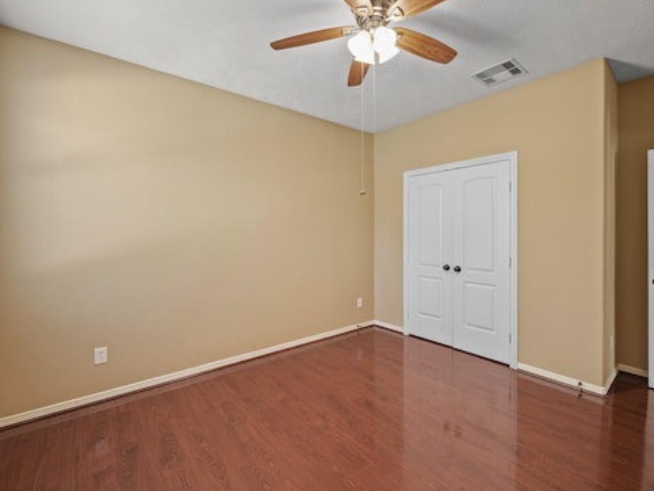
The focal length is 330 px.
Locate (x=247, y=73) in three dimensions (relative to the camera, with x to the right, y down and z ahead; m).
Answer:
(-0.66, -1.43, 2.75)

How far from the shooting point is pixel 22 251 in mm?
2261

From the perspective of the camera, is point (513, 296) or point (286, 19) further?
point (513, 296)

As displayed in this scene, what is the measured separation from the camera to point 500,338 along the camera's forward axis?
3.20m

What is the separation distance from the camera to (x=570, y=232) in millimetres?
2691

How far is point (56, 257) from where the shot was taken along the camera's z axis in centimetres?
237

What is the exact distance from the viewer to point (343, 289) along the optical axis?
4138 millimetres

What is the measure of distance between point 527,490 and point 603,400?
52.5 inches

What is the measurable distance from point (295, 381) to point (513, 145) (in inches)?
113

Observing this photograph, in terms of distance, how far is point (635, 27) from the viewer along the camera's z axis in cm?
202

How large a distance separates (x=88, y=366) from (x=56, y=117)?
1.78 metres

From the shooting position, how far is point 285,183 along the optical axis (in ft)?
11.6

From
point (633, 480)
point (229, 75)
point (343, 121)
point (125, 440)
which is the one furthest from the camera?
point (343, 121)

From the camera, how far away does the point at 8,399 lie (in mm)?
2277

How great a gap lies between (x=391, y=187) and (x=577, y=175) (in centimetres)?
199

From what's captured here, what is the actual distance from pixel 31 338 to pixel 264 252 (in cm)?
182

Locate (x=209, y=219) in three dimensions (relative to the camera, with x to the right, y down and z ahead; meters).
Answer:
(-1.05, -0.25, 3.05)

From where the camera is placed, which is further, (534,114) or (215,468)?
(534,114)

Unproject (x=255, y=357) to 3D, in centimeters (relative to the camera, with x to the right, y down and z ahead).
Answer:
(-70, 109, 338)

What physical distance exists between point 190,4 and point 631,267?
12.8 feet

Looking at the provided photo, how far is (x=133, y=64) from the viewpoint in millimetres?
2613

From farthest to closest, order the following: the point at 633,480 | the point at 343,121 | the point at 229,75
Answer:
the point at 343,121 → the point at 229,75 → the point at 633,480

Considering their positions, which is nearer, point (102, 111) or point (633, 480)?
point (633, 480)
